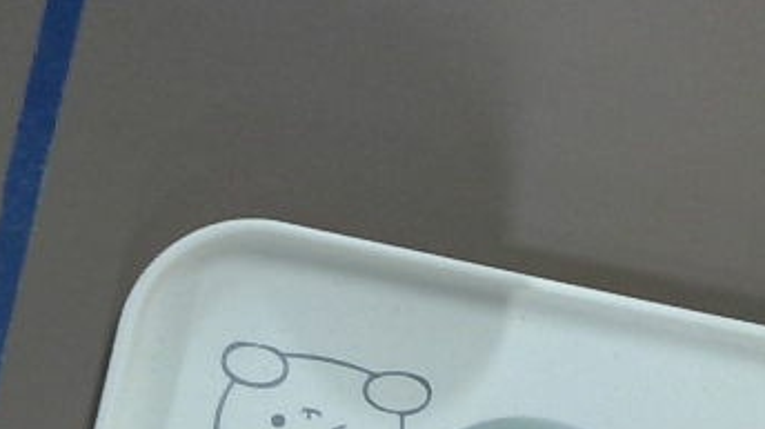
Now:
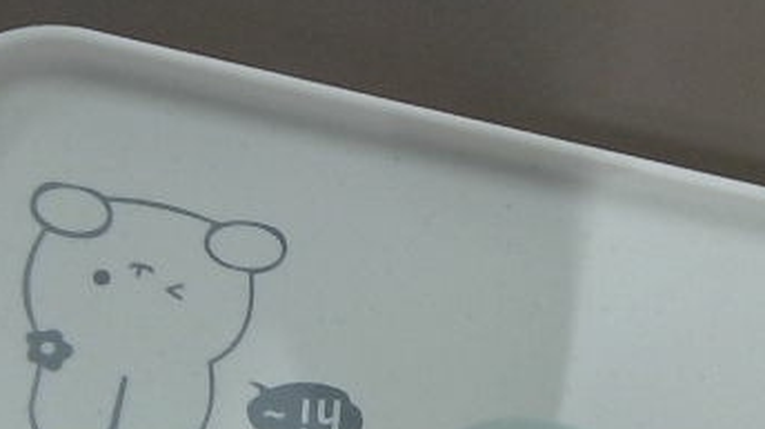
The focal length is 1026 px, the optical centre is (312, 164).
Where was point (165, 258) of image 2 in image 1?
[331, 404]
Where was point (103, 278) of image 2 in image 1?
[279, 421]
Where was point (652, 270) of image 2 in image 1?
[734, 407]
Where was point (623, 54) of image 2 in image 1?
[708, 226]
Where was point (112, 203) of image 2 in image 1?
[288, 358]
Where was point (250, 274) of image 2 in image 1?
[400, 416]
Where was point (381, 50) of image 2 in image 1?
[508, 226]
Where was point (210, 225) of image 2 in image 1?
[368, 375]
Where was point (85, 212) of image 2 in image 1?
[266, 366]
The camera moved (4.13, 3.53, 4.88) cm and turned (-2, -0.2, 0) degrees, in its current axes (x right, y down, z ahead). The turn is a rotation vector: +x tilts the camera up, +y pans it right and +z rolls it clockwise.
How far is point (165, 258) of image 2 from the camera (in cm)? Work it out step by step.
Same point in image 1: (331, 404)
Lens distortion: small
Corrected for the turn = (331, 404) rotated by (2, 0.2, 0) degrees = (334, 367)
Disparity in x = 334 - 165 = 169 px
Pixels from centre = 334 - 312 = 22 px
Depth = (focal length * move right - pixels from centre * move ahead) / disparity = (1026 * 4.13 - 22 * 4.88) / 169 = (4237.38 - 107.36) / 169 = 4130.02 / 169 = 24.4 cm
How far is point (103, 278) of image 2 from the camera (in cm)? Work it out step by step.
Same point in image 1: (279, 421)
Lens distortion: small
Corrected for the turn = (279, 421) rotated by (2, 0.2, 0) degrees = (283, 383)
Disparity in x = 283 - 103 = 180 px
Pixels from centre = 283 - 312 = -29 px
Depth = (focal length * move right - pixels from centre * move ahead) / disparity = (1026 * 4.13 - (-29) * 4.88) / 180 = (4237.38 - (-141.52)) / 180 = 4378.9 / 180 = 24.3 cm
